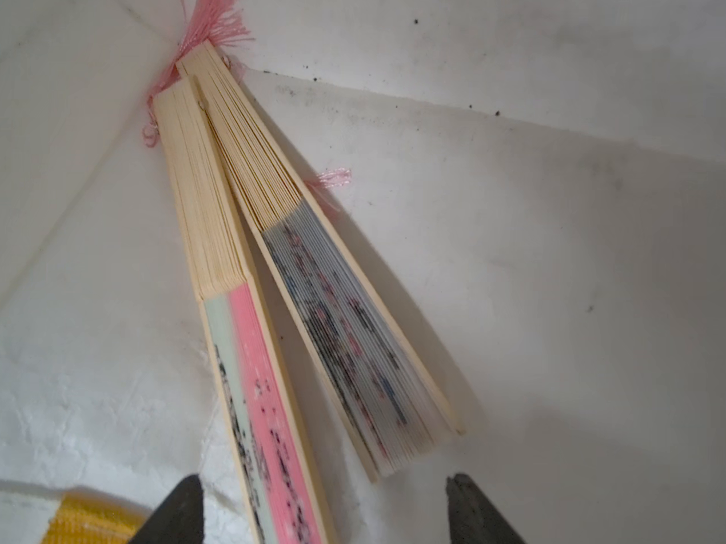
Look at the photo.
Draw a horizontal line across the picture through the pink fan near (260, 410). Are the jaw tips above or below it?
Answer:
below
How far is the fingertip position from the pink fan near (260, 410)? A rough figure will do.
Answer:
6 cm
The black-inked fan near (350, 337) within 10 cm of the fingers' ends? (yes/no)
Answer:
yes
